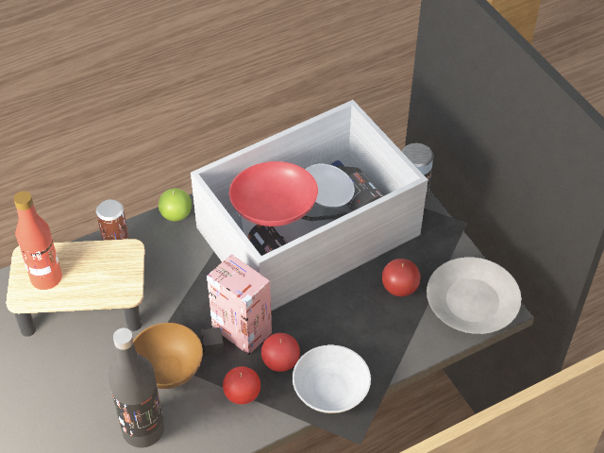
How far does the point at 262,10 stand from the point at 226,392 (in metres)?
2.143

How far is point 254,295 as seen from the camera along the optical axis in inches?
76.61

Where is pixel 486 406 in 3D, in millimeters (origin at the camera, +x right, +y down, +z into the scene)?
(463, 451, 2748)

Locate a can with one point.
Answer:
(111, 220)

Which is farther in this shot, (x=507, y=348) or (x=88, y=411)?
(x=507, y=348)

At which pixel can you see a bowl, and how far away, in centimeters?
(170, 353), 206.2 centimeters

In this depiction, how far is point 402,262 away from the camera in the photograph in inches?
83.49

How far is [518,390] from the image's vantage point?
2545mm

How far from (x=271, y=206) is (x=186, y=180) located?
48.02 inches

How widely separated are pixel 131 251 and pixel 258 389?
376 millimetres

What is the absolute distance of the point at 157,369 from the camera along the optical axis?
204.0cm

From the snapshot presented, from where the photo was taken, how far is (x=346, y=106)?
7.367 feet

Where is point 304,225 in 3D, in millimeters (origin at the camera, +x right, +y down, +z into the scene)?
(5, -3, 2262)

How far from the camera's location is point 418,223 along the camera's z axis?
2.215 m

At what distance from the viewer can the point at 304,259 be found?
2.067 meters

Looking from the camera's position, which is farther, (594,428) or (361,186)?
(361,186)

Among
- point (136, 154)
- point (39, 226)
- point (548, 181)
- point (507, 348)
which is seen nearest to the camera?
point (39, 226)

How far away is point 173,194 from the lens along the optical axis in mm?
2233

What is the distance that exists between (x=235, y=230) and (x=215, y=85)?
163.8cm
